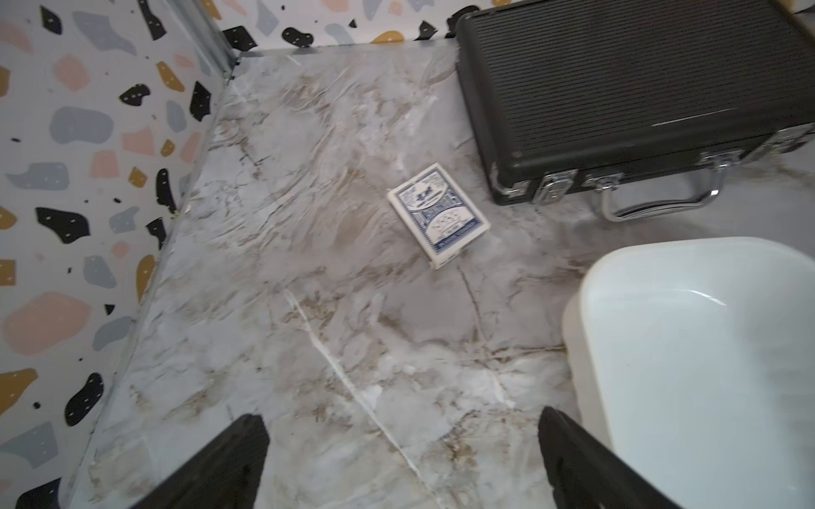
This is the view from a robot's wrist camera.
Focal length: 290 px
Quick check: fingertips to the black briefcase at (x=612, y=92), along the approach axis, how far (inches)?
About 9.2 inches

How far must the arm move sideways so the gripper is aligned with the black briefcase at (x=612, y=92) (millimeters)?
Right by 189 millimeters

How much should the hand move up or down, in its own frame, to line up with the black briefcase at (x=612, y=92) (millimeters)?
Up by 101 millimeters

